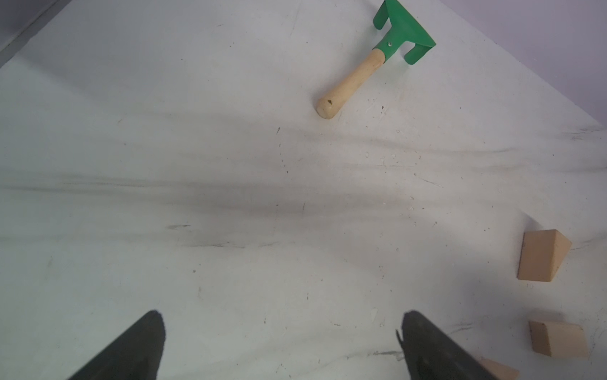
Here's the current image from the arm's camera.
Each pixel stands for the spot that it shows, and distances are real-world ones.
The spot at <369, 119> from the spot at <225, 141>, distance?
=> 15.7cm.
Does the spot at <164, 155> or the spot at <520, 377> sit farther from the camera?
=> The spot at <520, 377>.
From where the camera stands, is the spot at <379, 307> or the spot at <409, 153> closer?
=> The spot at <379, 307>.
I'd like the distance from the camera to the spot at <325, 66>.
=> 26.6cm.
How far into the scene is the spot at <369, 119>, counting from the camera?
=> 27.0cm.
